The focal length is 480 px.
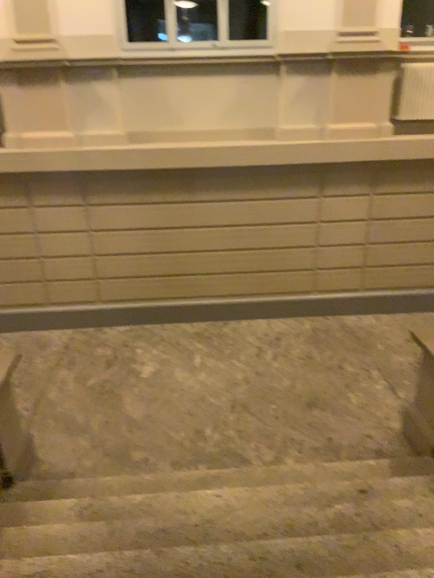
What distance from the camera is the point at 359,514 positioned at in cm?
286

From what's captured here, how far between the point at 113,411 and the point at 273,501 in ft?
6.61

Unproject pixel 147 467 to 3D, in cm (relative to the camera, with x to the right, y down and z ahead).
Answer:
(-54, 145, 376)

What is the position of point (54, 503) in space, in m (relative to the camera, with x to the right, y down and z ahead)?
(-1.08, 1.47, 3.19)

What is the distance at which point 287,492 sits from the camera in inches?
127

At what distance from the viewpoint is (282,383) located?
4.92 meters

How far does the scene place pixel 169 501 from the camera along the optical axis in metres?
3.21

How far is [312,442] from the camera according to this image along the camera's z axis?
4.05 m

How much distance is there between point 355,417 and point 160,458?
180cm

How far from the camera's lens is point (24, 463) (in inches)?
144

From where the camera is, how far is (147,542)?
106 inches

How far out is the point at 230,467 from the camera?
3707mm

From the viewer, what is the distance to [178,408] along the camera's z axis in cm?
457

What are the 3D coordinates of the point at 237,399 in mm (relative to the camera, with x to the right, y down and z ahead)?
(209, 1148, 4695)
